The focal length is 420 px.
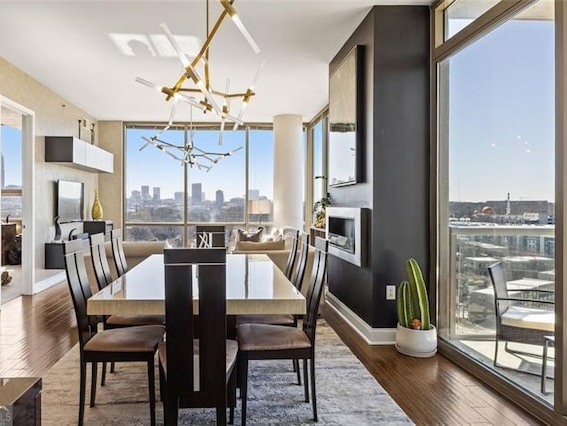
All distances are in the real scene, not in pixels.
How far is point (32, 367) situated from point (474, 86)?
394 centimetres

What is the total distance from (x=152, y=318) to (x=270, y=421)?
1.07 metres

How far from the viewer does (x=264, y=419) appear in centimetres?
236

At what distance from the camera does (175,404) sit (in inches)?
72.1

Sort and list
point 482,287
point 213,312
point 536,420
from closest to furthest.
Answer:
point 213,312, point 536,420, point 482,287

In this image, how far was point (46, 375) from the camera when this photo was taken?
116 inches

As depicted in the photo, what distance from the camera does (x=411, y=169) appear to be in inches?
151

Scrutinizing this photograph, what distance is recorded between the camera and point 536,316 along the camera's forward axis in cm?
259

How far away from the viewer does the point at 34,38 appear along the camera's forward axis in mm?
4351

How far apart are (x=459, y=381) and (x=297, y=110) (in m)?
6.04

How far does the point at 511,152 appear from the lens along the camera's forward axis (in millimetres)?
2830

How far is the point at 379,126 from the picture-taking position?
12.5 ft

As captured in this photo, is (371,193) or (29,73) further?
(29,73)

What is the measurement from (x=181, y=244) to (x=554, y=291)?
299 inches

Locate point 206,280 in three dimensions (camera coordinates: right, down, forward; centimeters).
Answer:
(-33, 29, 179)

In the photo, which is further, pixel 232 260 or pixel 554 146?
pixel 232 260

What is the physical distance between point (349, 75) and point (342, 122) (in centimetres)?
53

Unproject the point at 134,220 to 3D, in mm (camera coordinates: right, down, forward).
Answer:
(-3322, 167, 9221)

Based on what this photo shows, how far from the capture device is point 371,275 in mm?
3826

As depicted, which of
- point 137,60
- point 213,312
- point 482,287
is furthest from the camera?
point 137,60

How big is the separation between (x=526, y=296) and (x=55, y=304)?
504cm

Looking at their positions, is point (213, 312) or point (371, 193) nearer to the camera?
point (213, 312)

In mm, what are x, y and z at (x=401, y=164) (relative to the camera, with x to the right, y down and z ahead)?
(1066, -437, 3825)
